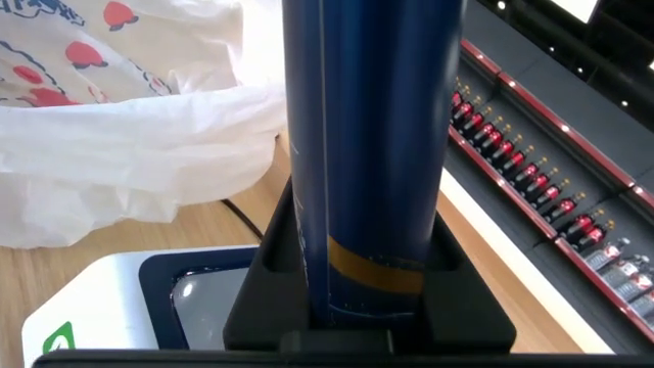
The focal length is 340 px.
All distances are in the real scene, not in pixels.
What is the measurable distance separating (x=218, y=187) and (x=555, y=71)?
7.818 feet

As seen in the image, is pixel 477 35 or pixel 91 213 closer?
pixel 91 213

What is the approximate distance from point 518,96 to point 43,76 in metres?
2.189

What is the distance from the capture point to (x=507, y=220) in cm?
193.1

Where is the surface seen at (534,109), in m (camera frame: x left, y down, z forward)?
(-1.171, -0.418, 1.863)

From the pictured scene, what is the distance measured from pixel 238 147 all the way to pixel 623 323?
7.108 ft

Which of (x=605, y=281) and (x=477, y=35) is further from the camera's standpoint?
(x=477, y=35)

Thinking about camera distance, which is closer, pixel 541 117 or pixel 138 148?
pixel 138 148

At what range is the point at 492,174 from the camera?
1832mm

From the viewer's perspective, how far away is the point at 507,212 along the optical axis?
76.15 inches

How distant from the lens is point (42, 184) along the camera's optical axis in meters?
0.152

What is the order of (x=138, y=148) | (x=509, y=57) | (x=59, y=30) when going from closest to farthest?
(x=138, y=148) → (x=59, y=30) → (x=509, y=57)

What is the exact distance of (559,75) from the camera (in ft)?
6.439

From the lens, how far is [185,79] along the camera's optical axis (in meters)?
0.368

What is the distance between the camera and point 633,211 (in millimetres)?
1695

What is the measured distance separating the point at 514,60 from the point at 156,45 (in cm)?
225.9

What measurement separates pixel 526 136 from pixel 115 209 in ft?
7.381

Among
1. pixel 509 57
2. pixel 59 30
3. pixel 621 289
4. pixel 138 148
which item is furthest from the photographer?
pixel 509 57

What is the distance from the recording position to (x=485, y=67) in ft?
6.708

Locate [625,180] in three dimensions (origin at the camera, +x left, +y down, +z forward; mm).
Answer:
(-1455, -19, 1610)

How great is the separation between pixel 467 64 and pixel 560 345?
87.32 inches

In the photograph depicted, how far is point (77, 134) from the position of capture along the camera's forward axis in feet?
0.472

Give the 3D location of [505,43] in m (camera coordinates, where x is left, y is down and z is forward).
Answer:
(-1.141, -0.899, 2.114)
